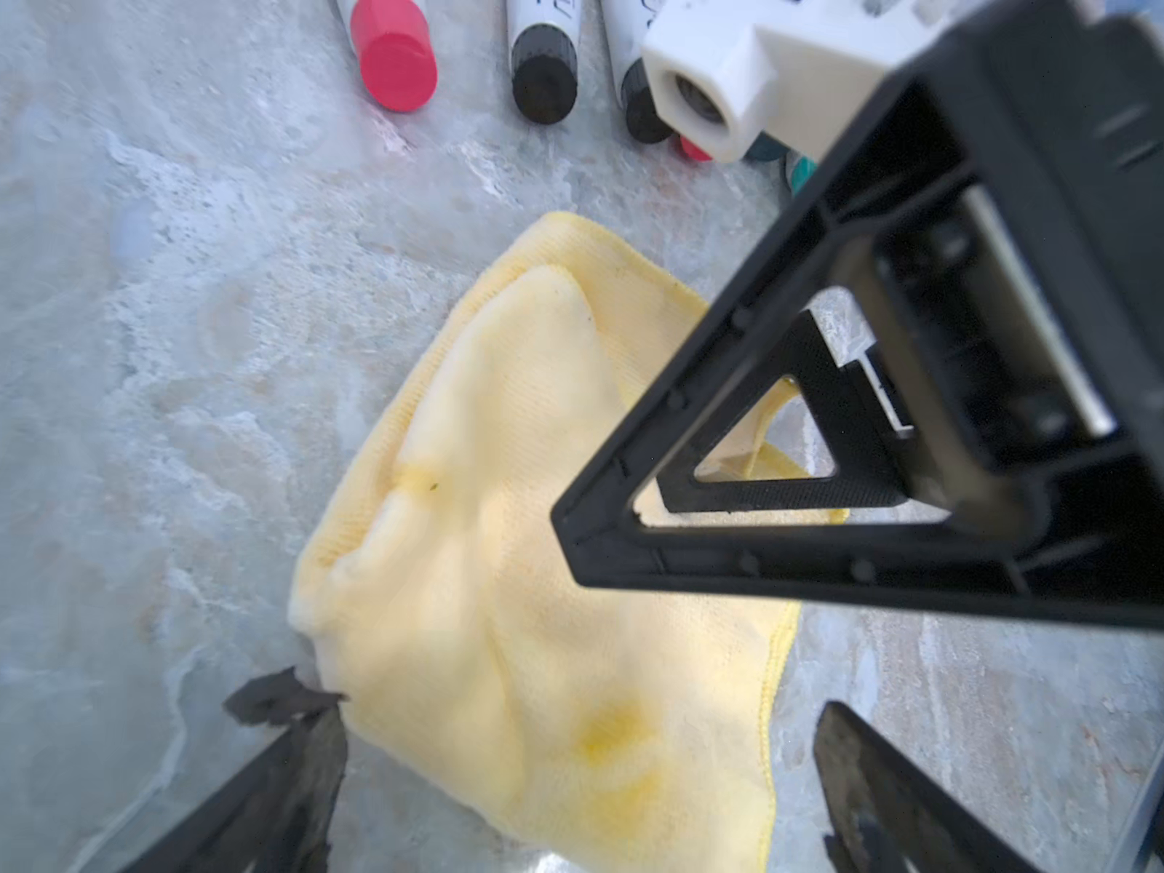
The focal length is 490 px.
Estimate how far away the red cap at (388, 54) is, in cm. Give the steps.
Actual span ≈ 2.5 cm
Edges: (358, 62), (431, 45)
Span in the image = √((431 - 358)² + (62 - 45)²) = 75 px
Distance = focal length · actual span / span in the image = 490 · 2.5 / 75 = 16.3 cm
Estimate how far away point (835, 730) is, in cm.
8.7
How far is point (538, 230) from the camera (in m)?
0.173
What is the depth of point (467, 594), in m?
0.133
